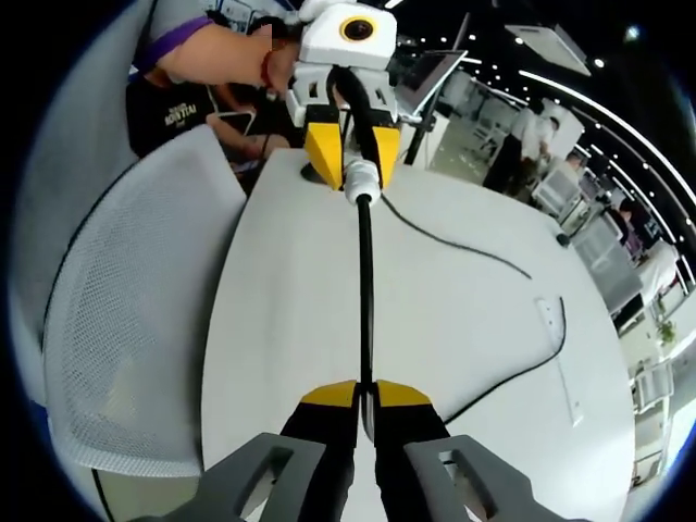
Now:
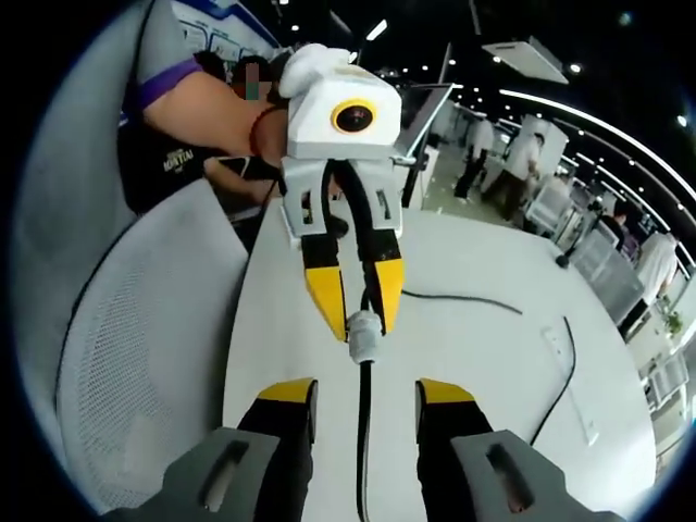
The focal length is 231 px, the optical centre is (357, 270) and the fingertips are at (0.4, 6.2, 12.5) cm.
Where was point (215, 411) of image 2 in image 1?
[200, 348]
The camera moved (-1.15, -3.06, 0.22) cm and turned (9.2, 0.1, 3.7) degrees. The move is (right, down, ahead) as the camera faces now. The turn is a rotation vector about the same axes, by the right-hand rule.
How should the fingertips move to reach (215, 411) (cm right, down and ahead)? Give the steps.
In image 1: (200, 348)
Lens distortion: too large to triangulate
Estimated depth ≈ 20.8 cm
Right of the camera ≈ -17.7 cm
Down from the camera ≈ 17.6 cm
From the fingertips = (right, down, depth) - fingertips = (-17.7, 17.6, 20.8) - (0.4, 6.2, 12.5) = (-18.1, 11.4, 8.3) cm
Between the fingers? no
